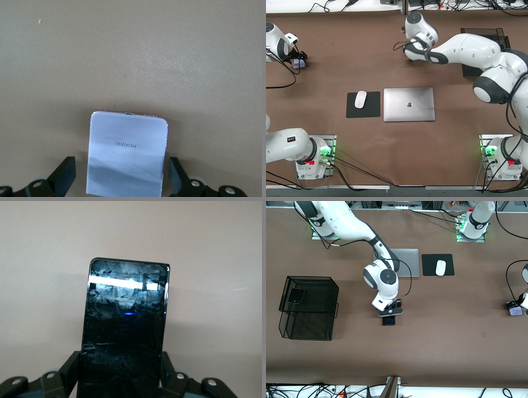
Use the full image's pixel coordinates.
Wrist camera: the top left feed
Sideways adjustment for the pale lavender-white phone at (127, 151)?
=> Should be 0.6 cm to the right.
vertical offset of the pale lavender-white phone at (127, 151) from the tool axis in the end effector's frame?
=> That's 1.6 cm up, gripper frame.
